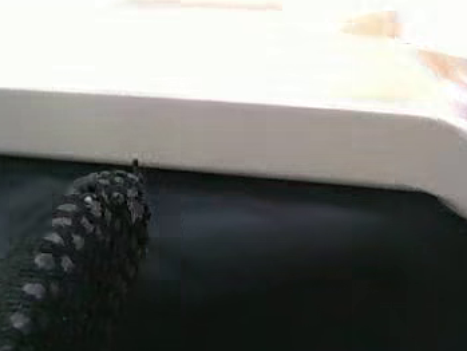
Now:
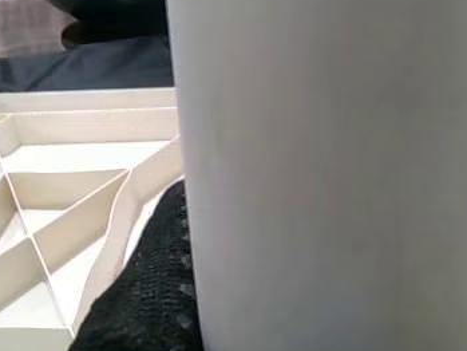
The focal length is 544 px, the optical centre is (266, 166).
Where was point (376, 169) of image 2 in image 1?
out of view
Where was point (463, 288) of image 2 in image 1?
out of view
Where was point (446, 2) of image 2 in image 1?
out of view
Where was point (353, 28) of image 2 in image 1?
out of view
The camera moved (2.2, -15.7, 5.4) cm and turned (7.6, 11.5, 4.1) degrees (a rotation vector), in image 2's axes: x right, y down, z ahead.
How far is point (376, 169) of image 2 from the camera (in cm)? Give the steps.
In image 1: out of view, so can't triangulate
Estimated depth ≈ 5.0 cm
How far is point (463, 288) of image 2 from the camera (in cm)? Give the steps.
In image 1: out of view, so can't triangulate
Estimated depth ≈ 5.4 cm
